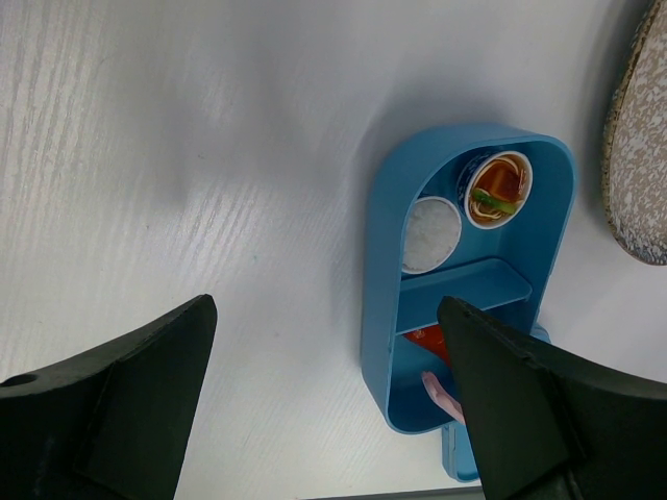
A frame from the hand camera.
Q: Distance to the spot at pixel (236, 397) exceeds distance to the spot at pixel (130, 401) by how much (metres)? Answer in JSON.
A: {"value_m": 0.159}
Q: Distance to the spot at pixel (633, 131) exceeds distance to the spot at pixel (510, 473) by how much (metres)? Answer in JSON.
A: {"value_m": 0.158}
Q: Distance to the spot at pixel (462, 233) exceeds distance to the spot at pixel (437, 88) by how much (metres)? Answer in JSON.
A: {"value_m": 0.046}
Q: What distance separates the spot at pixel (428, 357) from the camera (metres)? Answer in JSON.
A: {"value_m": 0.288}
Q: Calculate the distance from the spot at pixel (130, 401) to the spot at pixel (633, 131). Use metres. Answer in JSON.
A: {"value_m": 0.303}
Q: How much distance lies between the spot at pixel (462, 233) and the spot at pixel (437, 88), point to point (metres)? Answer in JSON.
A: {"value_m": 0.087}
